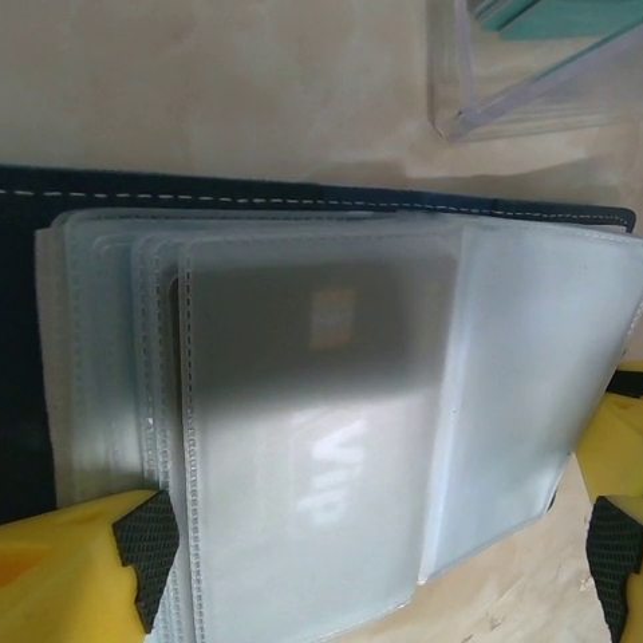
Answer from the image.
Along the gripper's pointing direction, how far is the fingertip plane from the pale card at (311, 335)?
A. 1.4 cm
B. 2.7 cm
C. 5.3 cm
A.
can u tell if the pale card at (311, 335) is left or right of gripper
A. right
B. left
B.
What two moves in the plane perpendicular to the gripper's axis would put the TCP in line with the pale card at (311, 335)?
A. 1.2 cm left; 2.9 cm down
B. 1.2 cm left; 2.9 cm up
B.
